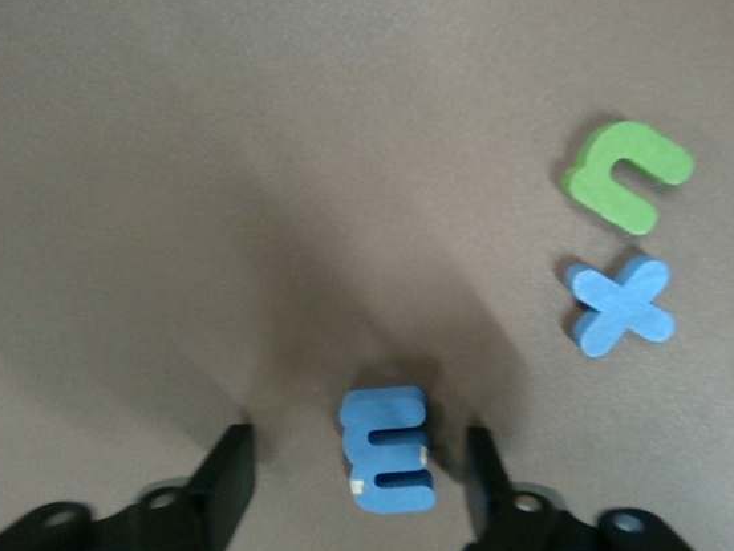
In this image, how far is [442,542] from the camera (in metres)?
0.16

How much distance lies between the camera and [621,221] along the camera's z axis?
12.3 centimetres

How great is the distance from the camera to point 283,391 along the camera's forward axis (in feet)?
0.49

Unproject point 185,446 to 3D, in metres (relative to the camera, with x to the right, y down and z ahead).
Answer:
(-0.054, 0.051, 0.156)

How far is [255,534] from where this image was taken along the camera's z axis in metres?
0.16

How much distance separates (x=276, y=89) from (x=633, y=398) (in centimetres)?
12.8

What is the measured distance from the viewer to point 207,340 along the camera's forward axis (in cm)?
14.7

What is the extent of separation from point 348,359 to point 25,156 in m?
0.10

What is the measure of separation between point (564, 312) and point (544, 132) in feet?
0.16

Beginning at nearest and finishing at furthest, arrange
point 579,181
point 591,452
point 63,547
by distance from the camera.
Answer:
point 63,547
point 579,181
point 591,452

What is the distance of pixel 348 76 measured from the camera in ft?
0.42

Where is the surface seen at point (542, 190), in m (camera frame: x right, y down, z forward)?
(0.045, -0.022, 0.130)

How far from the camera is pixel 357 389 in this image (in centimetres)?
14.7

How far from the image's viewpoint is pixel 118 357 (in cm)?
15.1

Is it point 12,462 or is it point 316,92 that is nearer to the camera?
point 316,92

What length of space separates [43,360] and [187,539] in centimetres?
8.8

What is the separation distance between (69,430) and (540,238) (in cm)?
14.8

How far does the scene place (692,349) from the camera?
0.14 meters

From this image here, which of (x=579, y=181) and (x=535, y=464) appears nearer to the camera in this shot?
(x=579, y=181)

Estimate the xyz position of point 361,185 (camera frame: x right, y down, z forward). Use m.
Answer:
(-0.001, -0.023, 0.134)

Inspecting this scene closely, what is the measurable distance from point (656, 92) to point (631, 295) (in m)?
0.05

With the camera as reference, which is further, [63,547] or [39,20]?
[39,20]

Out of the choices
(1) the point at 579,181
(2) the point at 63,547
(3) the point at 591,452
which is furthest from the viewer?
(3) the point at 591,452
